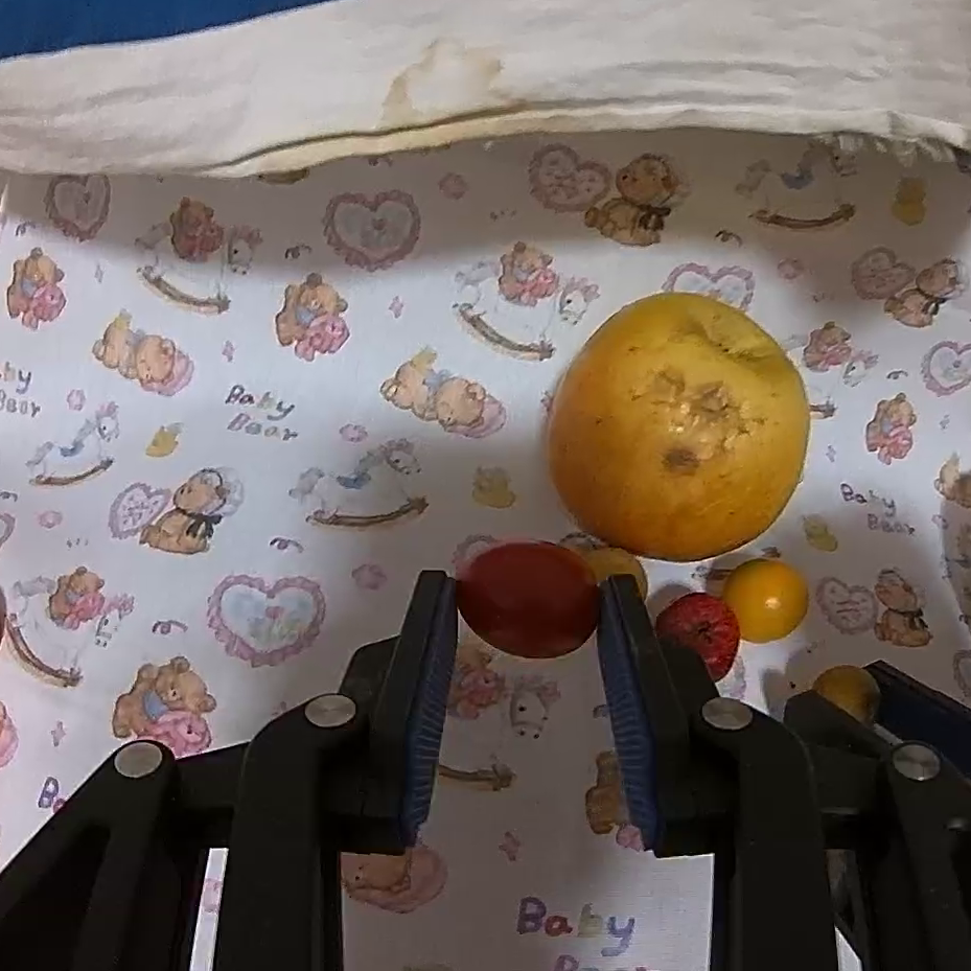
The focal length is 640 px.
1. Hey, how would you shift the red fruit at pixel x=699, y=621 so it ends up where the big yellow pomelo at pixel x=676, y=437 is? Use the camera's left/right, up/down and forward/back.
left 0.009m, up 0.053m and back 0.001m
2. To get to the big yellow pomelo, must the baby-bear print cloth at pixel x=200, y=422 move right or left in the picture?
right
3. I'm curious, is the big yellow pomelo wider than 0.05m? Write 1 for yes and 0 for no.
1
